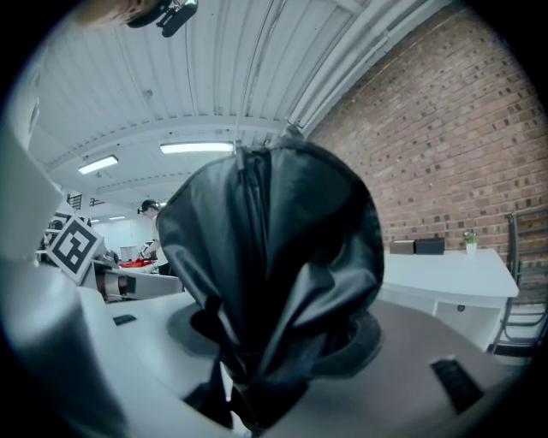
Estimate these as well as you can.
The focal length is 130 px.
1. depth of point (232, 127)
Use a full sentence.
The depth of point (232, 127) is 1.74 m.
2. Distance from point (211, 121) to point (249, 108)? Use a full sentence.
The direct distance between point (249, 108) and point (211, 121) works out to 0.63 m.
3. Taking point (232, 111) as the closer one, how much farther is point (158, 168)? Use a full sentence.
The depth offset of point (158, 168) relative to point (232, 111) is 0.76 m.
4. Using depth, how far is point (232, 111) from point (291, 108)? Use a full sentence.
The distance of point (232, 111) from point (291, 108) is about 0.96 m.
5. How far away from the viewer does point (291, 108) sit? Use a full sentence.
Point (291, 108) is at a depth of 1.73 m.
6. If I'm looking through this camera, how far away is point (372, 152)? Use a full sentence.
Along the camera's viewing axis, point (372, 152) is 1.01 m out.
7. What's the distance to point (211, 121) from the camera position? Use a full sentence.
The z-distance from the camera to point (211, 121) is 1.59 m.
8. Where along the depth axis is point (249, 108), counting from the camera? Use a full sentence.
From where the picture was taken, point (249, 108) is about 1.63 m away.
